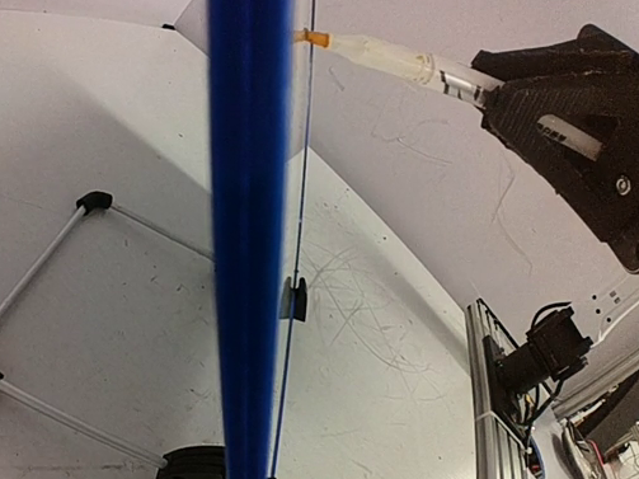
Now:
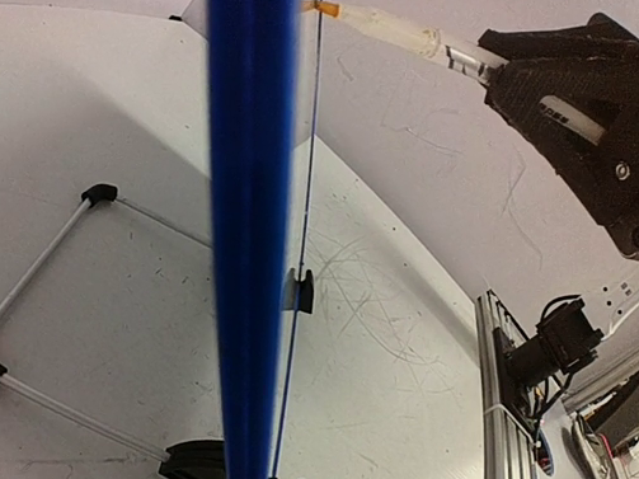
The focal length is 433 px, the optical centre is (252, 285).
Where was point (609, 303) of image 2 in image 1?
[598, 311]
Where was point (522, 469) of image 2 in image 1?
[514, 475]
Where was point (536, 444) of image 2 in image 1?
[527, 450]
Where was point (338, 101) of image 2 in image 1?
[329, 111]
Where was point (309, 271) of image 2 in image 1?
[302, 279]
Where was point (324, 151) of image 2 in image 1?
[316, 162]
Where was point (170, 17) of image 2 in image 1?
[163, 25]
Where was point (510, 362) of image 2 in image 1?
[500, 370]
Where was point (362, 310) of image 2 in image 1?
[354, 319]
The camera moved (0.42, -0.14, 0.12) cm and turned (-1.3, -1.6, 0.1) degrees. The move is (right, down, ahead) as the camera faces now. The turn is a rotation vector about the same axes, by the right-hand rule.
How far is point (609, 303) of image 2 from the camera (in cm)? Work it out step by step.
Match in image 1: (598, 311)
Lens distortion: too large to triangulate
Depth ≈ 41.6 cm
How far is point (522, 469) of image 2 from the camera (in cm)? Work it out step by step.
Match in image 1: (514, 475)
Lens distortion: too large to triangulate
Depth ≈ 39.5 cm
